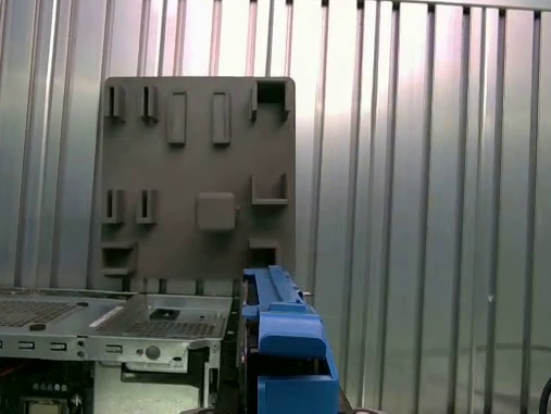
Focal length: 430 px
Operator: please estimate depth for the point at (434, 221)
In cm, please. Roughly is fine. Spell it out.
Robot: forty-eight centimetres
Operator: The point at (136, 345) vs the disk located at (284, 361): how much deeper into the scene is the first (cm)? Roughly is fine. Spell it out.
Robot: seventeen centimetres
Operator: depth of the point at (421, 397)
In cm, please. Roughly is fine. Spell it out.
Robot: forty-seven centimetres
Operator: Taking 30 centimetres as the threshold, is the point at (25, 387) beyond it from the camera?
Robot: yes
